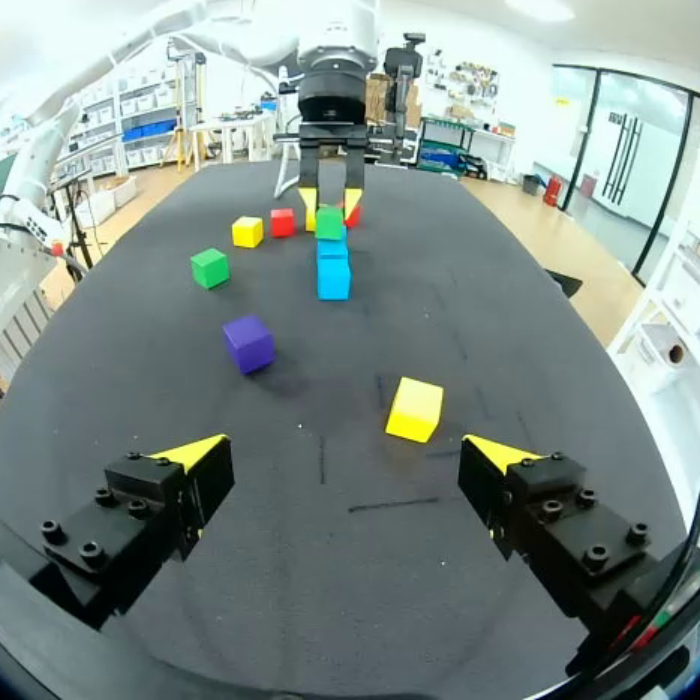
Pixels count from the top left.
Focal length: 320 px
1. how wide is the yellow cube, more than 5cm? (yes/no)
No.
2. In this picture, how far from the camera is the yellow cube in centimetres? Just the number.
19.4
